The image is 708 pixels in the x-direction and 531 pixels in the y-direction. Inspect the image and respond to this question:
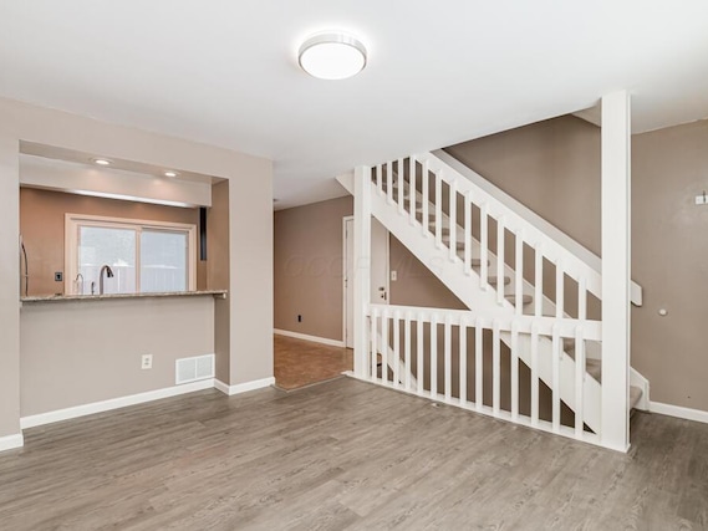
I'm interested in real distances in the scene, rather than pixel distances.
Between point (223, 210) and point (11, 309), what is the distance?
1.75m

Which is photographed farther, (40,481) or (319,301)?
(319,301)

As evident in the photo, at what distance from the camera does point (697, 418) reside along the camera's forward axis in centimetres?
294

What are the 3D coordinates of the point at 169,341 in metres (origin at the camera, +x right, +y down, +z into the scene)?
(-1.73, 0.71, 3.70)

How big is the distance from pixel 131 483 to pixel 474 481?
1.90 meters

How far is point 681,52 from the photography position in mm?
2021

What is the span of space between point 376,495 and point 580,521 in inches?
38.2

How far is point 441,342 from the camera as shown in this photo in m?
4.66

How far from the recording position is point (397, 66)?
2.20 metres

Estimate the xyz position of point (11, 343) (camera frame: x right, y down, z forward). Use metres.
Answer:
(-2.26, 0.52, 2.63)

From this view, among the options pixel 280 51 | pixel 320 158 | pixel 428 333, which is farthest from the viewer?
pixel 428 333

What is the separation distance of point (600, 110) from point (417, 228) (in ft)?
5.69

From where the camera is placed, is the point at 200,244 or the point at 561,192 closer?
the point at 561,192

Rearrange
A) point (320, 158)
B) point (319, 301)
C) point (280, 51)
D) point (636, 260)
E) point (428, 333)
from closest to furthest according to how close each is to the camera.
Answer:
point (280, 51)
point (636, 260)
point (320, 158)
point (428, 333)
point (319, 301)

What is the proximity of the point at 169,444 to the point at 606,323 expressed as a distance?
119 inches

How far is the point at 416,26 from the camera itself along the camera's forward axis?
6.03 feet

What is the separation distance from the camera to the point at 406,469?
7.48 feet

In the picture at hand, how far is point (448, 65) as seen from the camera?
7.17 feet

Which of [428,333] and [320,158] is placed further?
[428,333]

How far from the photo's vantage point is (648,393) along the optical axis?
3.16 metres

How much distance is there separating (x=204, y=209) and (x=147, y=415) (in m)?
2.40

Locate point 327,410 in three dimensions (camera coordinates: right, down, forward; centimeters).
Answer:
(-22, 121, 325)

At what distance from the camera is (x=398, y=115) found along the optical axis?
2893 mm
